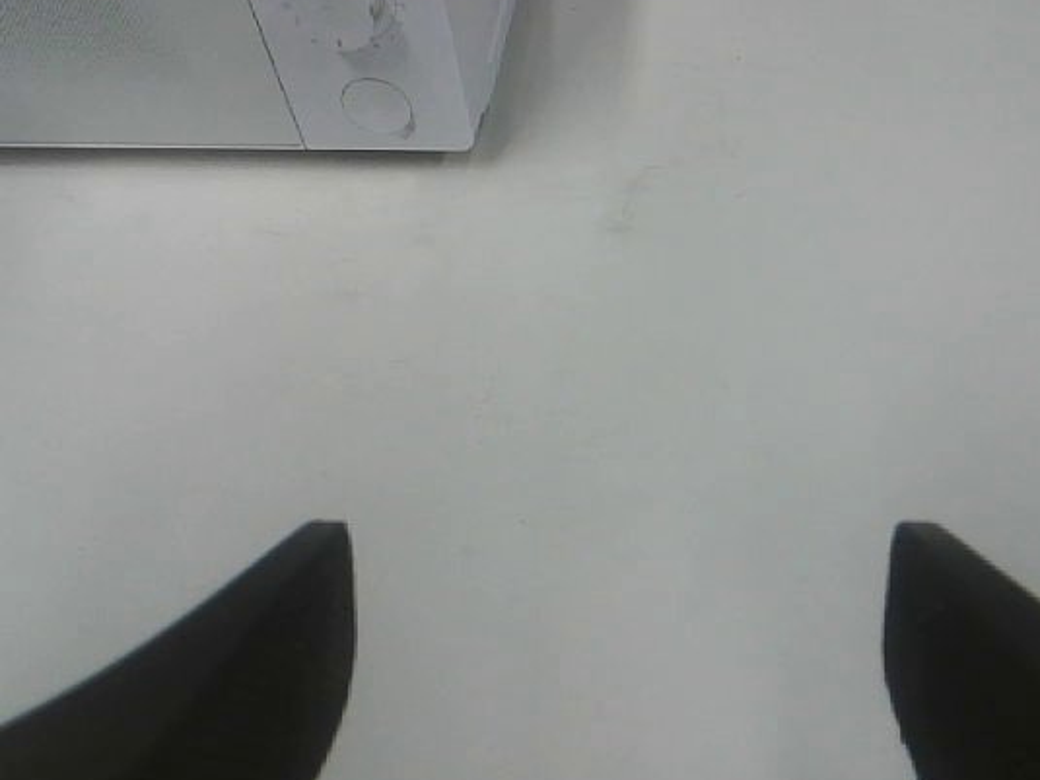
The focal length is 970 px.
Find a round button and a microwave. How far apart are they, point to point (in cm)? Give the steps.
Round button: at (374, 102), depth ≈ 50.1 cm
Microwave: at (278, 28), depth ≈ 47.0 cm
Difference across the image ≈ 4.7 cm
Depth difference = 50.1 − 47.0 = 3.1 cm
Total distance = √(difference across the image² + depth difference²) = √(4.7² + 3.1²) = 5.6 cm
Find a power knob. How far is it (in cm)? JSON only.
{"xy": [343, 8], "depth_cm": 44.0}
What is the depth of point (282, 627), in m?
0.094
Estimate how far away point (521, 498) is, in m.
0.404
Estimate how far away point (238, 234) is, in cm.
51.3
